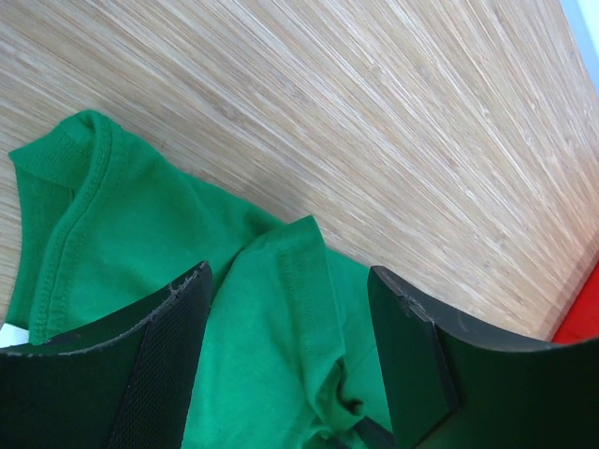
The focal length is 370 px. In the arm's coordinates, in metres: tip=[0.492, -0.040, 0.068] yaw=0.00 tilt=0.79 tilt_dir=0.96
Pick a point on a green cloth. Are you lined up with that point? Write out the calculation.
Green cloth: pixel (117, 222)
Where the gripper would land, going straight down: (252, 245)
Offset right in the image ≈ -0.059 m
Offset up in the image ≈ 0.018 m
Image right, in the arm's axes = (cos(yaw), sin(yaw)) = (cos(0.00), sin(0.00)) = (1.000, 0.000)
Image up, in the arm's axes = (-sin(yaw), cos(yaw)) = (0.000, 1.000)
Move = offset right × image right + offset up × image up = -0.059 × (1.000, 0.000) + 0.018 × (0.000, 1.000) = (-0.059, 0.018) m
New position = tip + move = (0.492, -0.040) + (-0.059, 0.018) = (0.433, -0.022) m
Length of the move = √((-0.059)² + 0.018²) = 0.062 m
Lined up (within 0.02 m)? 0.062 ≥ 0.02, so no
